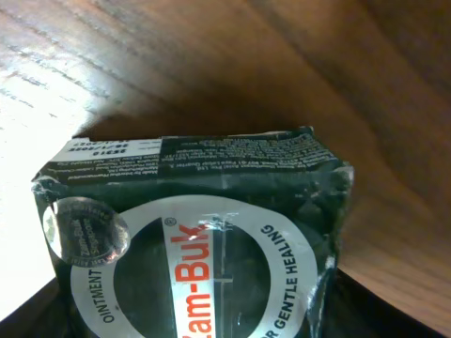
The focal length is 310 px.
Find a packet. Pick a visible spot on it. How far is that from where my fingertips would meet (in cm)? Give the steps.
Where the fingertips would meet: pixel (183, 279), depth ≈ 9.5 cm
Packet: pixel (192, 221), depth ≈ 6.1 cm
Forward = object depth − fingertip depth = 6.1 − 9.5 = -3.4 cm
Right of the fingertips ≈ 0.2 cm
Down from the fingertips ≈ -2.4 cm
Distance = √(forward² + right² + down²) = √((-3.4)² + 0.2² + (-2.4)²) = 4.2 cm
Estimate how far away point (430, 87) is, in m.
0.072
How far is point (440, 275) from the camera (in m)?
0.099
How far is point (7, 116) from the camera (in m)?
0.076
